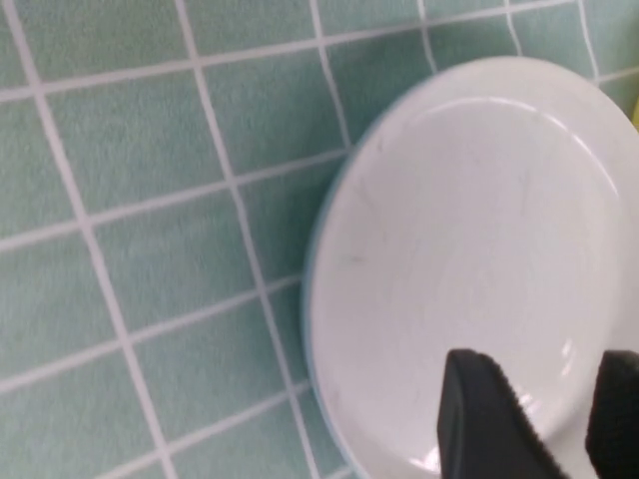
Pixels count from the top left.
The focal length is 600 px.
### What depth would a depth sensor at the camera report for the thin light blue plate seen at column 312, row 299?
19.1 centimetres.

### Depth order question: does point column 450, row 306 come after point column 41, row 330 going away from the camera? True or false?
True.

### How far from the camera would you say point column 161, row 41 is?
17.7 centimetres.

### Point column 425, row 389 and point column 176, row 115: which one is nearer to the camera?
Point column 176, row 115.

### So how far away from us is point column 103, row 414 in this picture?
17.3 centimetres.

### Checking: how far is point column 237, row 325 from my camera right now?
18.9 centimetres.

